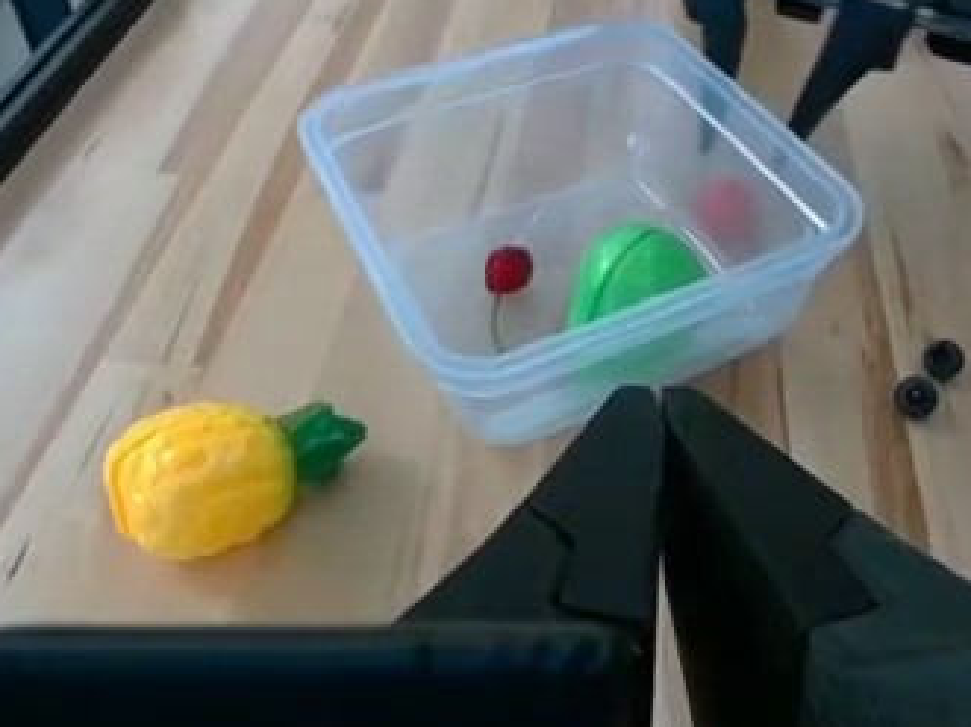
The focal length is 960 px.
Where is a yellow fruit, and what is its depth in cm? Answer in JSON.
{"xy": [210, 463], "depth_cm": 29.0}
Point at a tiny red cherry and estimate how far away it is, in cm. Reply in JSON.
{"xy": [510, 263], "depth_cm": 38.7}
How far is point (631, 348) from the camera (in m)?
0.309
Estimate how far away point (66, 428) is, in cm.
34.6
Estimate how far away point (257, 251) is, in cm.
41.6
